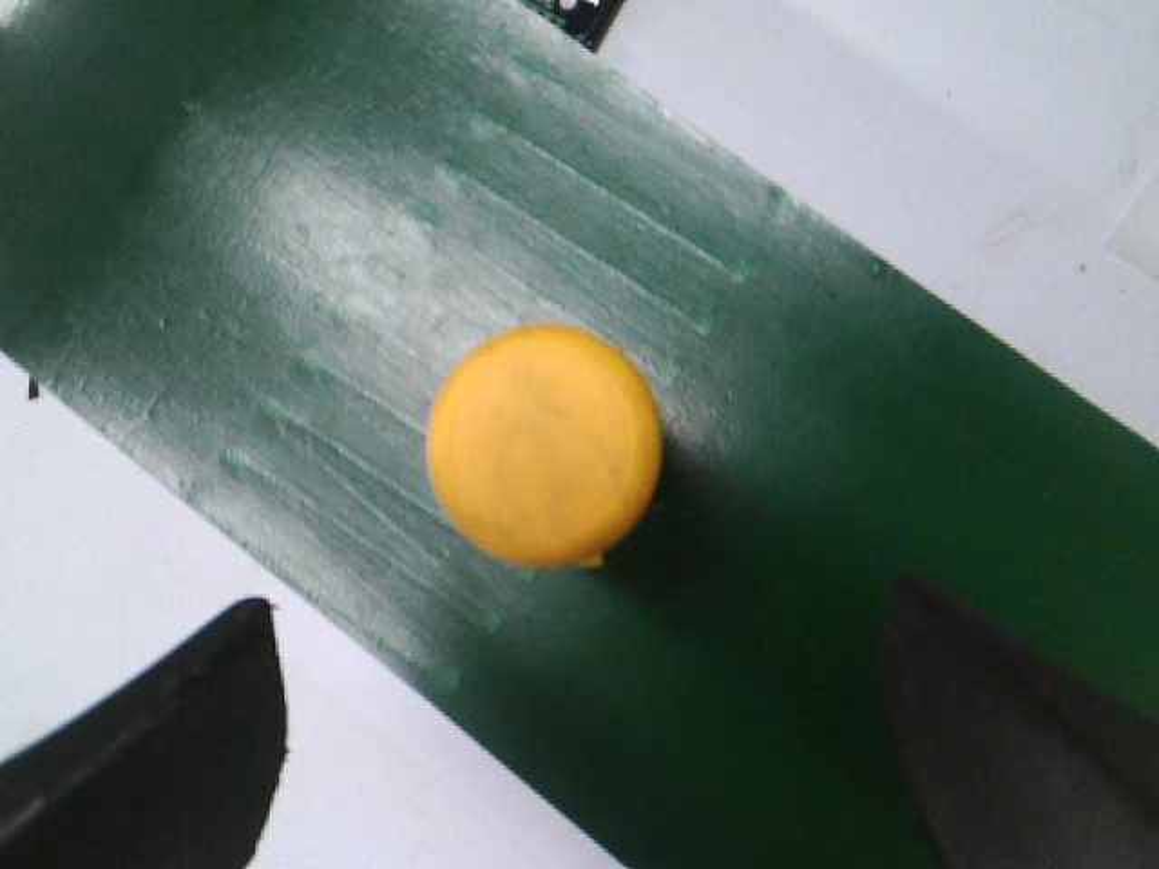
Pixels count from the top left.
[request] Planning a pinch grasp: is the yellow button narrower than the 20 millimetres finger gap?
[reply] Nope
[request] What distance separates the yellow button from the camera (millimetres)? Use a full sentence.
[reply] The camera's distance to the yellow button comes out to 137 millimetres.
